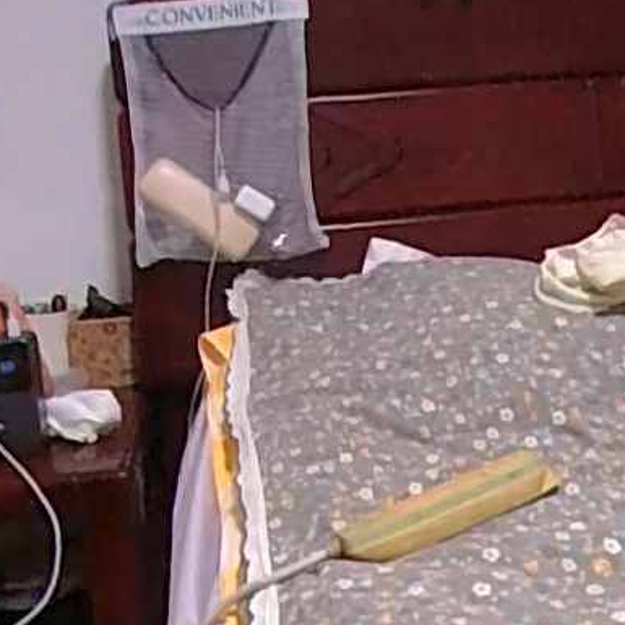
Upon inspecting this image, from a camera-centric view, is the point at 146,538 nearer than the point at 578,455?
No

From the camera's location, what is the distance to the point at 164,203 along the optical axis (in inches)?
48.37

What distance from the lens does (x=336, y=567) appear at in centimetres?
65.6

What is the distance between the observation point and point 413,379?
0.88 metres

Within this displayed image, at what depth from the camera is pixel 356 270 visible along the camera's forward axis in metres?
1.26

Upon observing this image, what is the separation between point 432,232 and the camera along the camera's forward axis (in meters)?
1.27

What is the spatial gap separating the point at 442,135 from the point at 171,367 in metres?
0.51

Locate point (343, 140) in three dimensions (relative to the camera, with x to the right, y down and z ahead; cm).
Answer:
(4.3, -24.2, 125.8)

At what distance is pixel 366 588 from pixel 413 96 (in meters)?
0.84

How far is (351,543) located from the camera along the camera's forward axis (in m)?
0.67

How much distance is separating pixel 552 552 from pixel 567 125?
82.5cm

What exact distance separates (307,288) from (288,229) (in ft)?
0.29

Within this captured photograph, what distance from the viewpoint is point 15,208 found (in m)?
1.51

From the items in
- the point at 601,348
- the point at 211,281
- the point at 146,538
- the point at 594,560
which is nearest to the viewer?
the point at 594,560

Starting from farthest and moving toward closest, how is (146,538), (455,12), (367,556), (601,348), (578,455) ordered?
(455,12) → (146,538) → (601,348) → (578,455) → (367,556)

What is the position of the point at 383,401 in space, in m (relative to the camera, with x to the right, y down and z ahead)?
(0.068, 0.085, 0.862)

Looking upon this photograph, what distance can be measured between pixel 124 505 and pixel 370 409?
309 mm

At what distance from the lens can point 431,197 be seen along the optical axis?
1.27 meters

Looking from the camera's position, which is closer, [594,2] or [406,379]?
[406,379]

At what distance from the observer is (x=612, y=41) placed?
53.96 inches

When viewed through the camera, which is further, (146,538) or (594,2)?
(594,2)

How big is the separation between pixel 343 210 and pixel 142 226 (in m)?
0.28

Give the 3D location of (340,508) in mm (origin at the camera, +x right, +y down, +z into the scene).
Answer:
(23, 159, 740)
